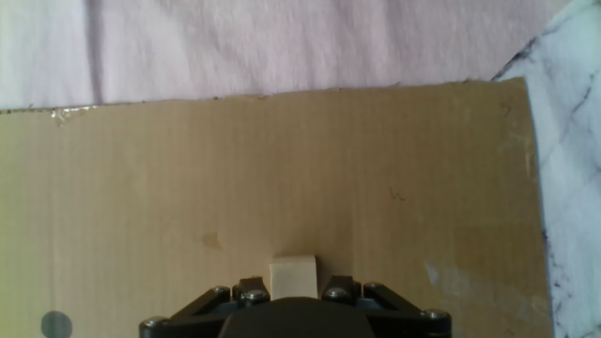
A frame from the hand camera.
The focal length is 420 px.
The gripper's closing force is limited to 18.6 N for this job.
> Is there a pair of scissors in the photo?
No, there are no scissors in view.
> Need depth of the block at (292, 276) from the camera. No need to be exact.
28 centimeters
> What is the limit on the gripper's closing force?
18.6 N
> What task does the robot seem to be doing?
Grasping or placing a small block
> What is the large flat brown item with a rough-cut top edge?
It is a sheet of cardboard.
